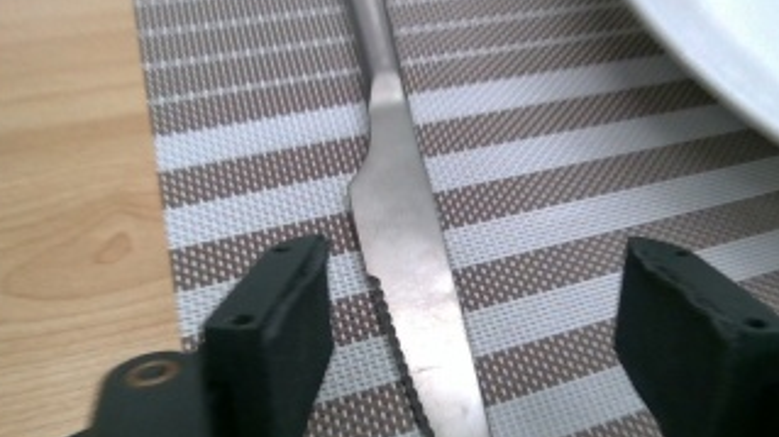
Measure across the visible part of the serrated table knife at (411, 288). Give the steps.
Physical size ~ 1.7 cm
Edge pixels: (384, 296), (452, 278)
Size in the image = sqrt((452 - 384)**2 + (296 - 278)**2) = 70 px
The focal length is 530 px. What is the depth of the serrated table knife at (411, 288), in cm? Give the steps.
Depth = focal length * physical size / size in the image = 530 * 1.7 / 70 = 12.9 cm
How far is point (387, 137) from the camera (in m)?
0.14
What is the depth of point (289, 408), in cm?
7.7
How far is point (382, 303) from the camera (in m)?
0.13
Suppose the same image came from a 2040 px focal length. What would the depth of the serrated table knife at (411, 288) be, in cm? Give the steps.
Depth = focal length * physical size / size in the image = 2040 * 1.7 / 70 = 49.5 cm
